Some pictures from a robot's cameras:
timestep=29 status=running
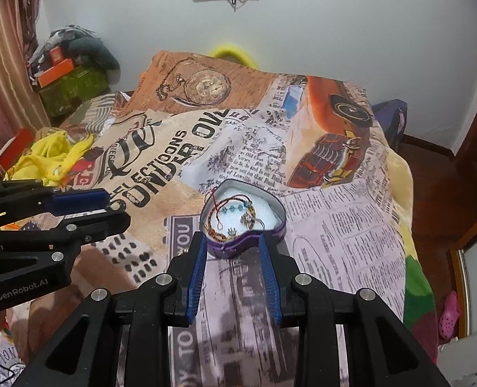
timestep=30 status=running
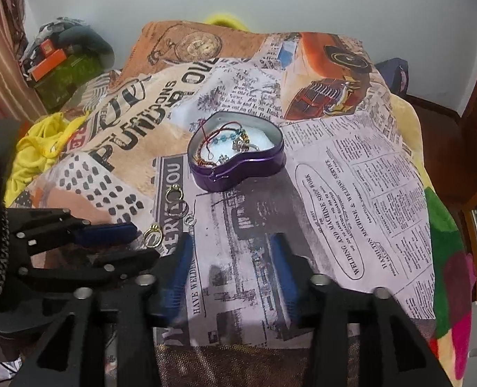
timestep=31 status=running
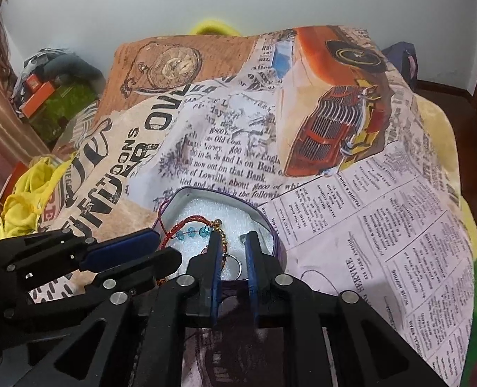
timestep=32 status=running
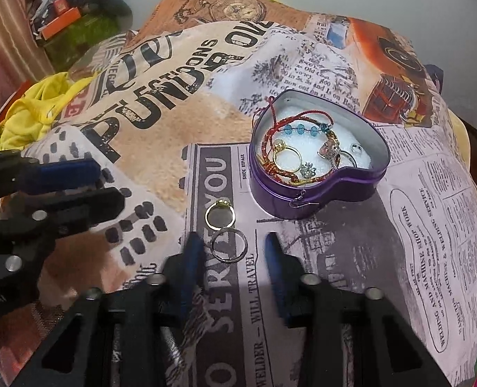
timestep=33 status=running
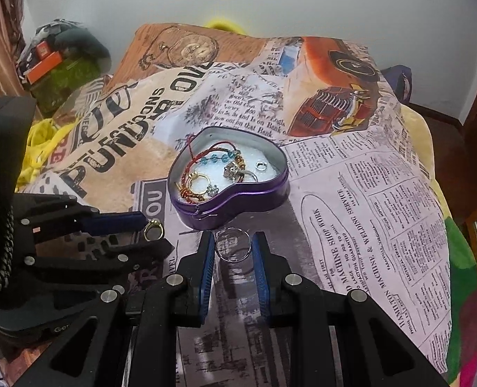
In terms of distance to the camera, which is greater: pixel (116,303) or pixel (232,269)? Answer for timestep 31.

pixel (232,269)

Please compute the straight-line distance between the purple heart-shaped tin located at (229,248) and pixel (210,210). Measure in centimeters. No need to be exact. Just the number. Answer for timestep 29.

6

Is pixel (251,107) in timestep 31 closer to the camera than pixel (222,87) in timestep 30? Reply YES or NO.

YES.

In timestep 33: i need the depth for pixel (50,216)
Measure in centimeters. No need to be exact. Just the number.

11

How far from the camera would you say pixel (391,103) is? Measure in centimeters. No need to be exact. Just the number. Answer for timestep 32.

20

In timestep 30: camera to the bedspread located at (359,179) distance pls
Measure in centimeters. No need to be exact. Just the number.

20

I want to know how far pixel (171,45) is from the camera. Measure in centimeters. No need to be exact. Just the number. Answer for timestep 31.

44

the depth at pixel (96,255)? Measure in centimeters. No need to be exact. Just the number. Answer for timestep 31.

11

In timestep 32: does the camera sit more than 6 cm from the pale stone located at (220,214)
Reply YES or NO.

YES.

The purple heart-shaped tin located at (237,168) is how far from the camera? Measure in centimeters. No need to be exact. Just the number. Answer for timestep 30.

21

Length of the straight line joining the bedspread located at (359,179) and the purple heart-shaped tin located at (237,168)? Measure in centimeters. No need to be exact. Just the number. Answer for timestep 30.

13

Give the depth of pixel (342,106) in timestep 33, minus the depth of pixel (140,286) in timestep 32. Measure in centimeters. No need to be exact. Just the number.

20

